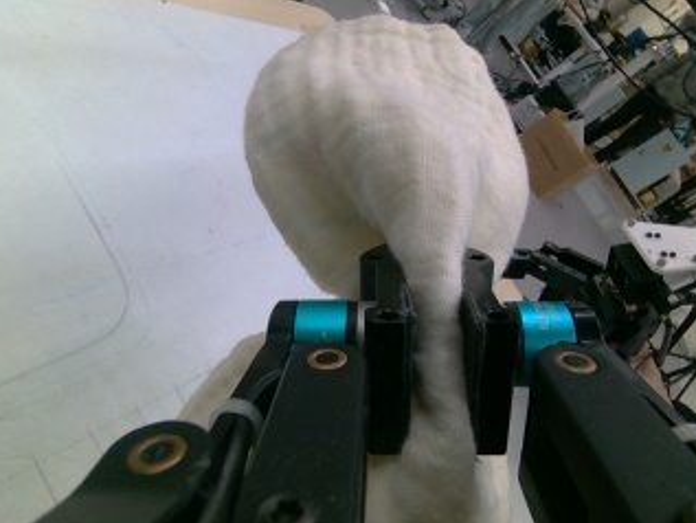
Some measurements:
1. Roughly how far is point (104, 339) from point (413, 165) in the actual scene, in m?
Approximately 0.178 meters.
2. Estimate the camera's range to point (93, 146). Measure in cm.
26.0 centimeters, roughly.
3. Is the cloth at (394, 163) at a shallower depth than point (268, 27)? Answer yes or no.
yes
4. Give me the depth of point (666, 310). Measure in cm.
I'd estimate 31.8 centimeters.
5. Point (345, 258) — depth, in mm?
Its depth is about 112 millimeters.
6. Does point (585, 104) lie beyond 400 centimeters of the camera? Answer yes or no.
no
